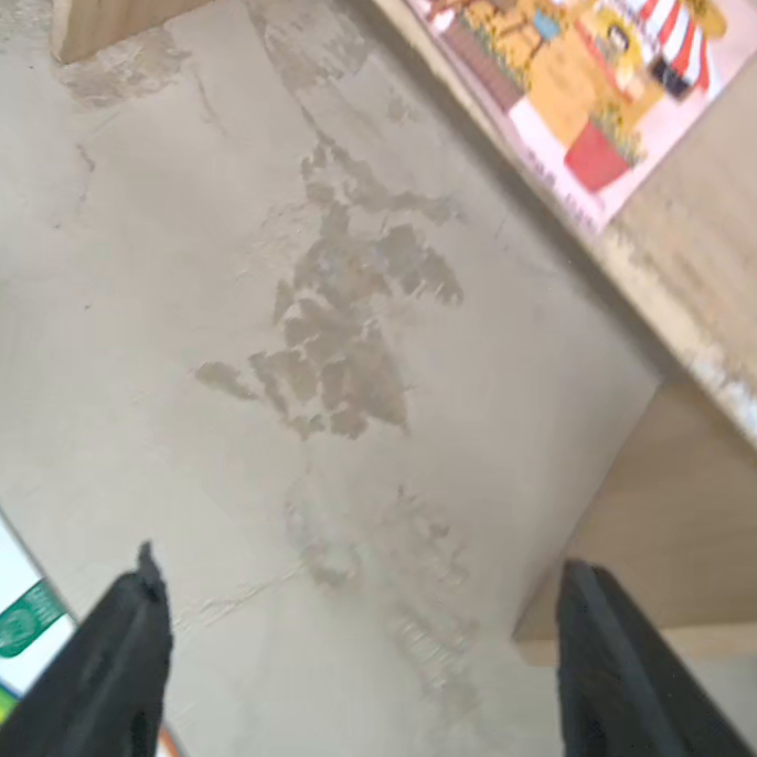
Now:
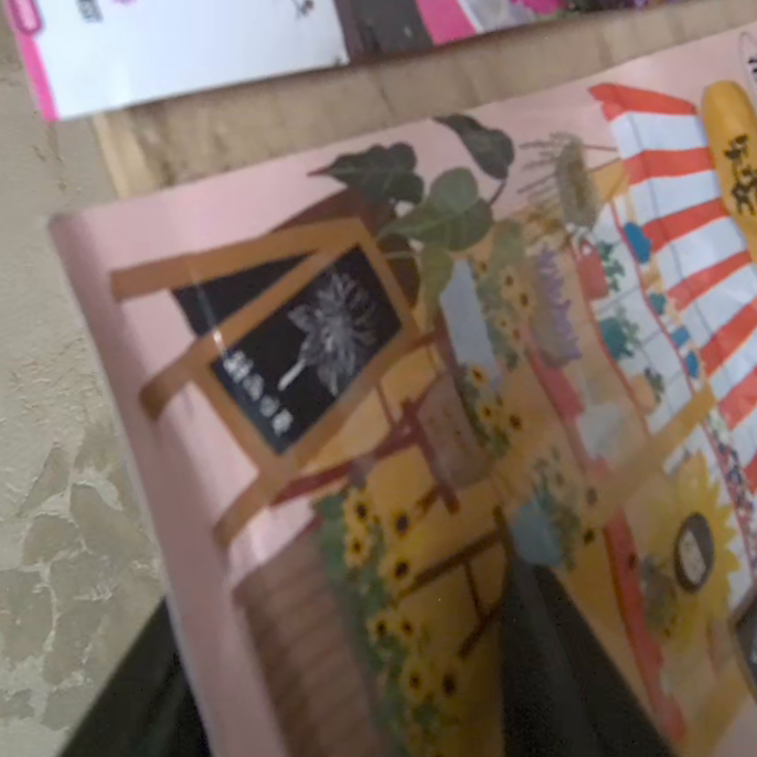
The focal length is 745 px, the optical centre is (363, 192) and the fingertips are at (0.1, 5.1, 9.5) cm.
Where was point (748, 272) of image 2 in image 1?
out of view
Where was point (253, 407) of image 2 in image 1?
out of view
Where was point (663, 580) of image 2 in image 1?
[607, 46]
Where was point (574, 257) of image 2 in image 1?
out of view
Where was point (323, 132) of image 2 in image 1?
out of view
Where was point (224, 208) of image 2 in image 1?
out of view
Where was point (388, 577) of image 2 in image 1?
[490, 32]
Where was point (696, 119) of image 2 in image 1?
out of view
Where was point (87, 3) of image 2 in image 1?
out of view
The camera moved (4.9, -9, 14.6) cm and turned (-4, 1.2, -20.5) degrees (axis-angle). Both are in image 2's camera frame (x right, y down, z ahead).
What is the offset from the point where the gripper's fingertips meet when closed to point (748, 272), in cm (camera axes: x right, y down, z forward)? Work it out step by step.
Same point in image 1: out of view, so can't triangulate
Estimated depth ≈ 15.3 cm
Right of the camera = (x - centre x) * depth / focal length = (748 - 363) * 15.3 / 745 = 7.9 cm
Down from the camera = (y - centre y) * depth / focal length = (272 - 192) * 15.3 / 745 = 1.6 cm
From the fingertips = (right, down, depth) - fingertips = (7.9, 1.6, 15.3) - (0.1, 5.1, 9.5) = (7.8, -3.5, 5.8) cm
Between the fingers? no
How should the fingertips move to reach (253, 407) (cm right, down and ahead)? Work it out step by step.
Same point in image 1: out of view, so can't triangulate
Estimated depth ≈ 8.4 cm
Right of the camera = (x - centre x) * depth / focal length = (253 - 363) * 8.4 / 745 = -1.2 cm
Down from the camera = (y - centre y) * depth / focal length = (407 - 192) * 8.4 / 745 = 2.4 cm
From the fingertips = (right, down, depth) - fingertips = (-1.2, 2.4, 8.4) - (0.1, 5.1, 9.5) = (-1.3, -2.7, -1.1) cm
Between the fingers? no
